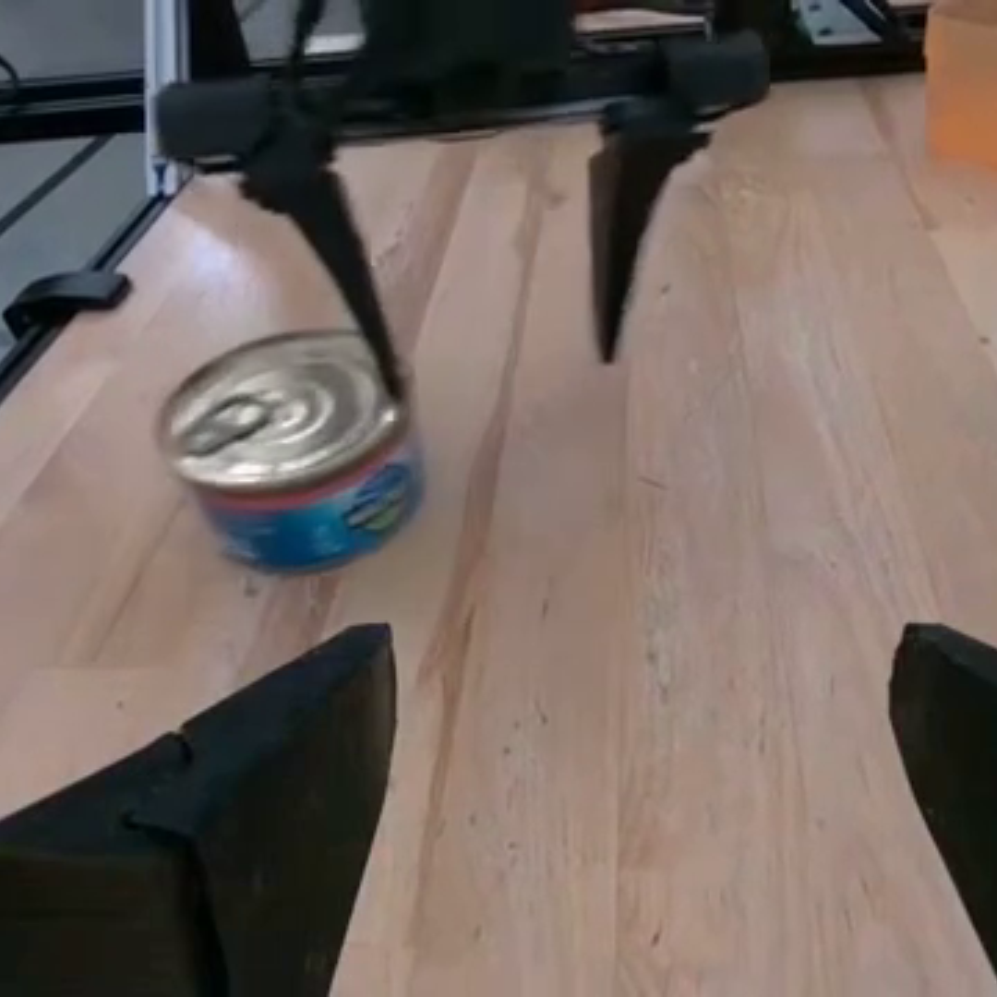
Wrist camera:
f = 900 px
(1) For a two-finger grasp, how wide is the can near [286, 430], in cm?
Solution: Close to 6.8 centimeters.
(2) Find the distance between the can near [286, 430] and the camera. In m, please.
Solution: Approximately 0.288 meters.
